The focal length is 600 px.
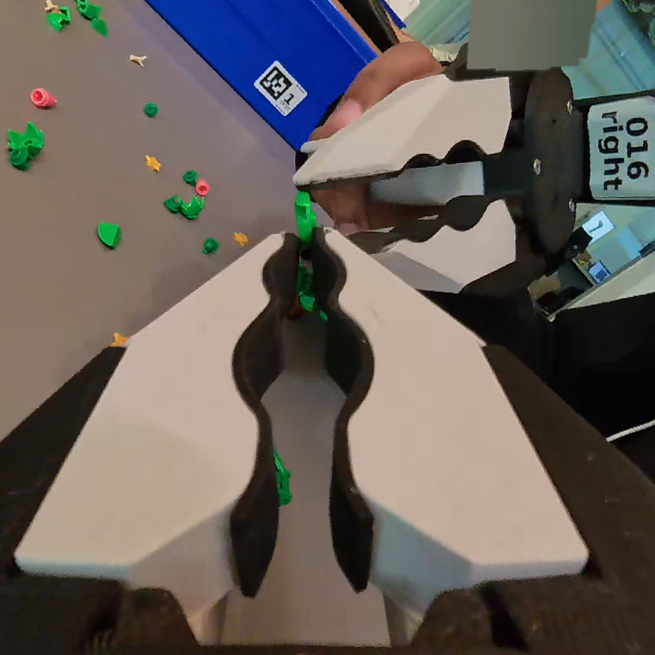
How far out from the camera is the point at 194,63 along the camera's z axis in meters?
0.481

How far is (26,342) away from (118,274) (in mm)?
63

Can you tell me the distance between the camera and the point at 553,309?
4.452 meters

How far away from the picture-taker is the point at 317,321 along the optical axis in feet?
1.194

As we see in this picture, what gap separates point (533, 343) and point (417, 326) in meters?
0.351

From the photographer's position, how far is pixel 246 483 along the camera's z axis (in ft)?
0.243

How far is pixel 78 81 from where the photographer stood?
1.017 ft

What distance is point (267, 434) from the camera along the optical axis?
0.263ft

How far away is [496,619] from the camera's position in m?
0.063

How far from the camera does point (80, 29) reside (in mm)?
350

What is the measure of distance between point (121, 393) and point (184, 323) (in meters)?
0.018

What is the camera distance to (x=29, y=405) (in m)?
0.172

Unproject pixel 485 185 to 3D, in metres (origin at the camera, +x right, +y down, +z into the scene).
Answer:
(0.061, -0.057, 0.232)

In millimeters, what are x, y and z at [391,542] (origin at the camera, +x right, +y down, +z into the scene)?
(7, 25, 71)

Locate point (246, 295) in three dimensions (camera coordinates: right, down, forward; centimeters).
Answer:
(-1.5, -0.6, 10.6)
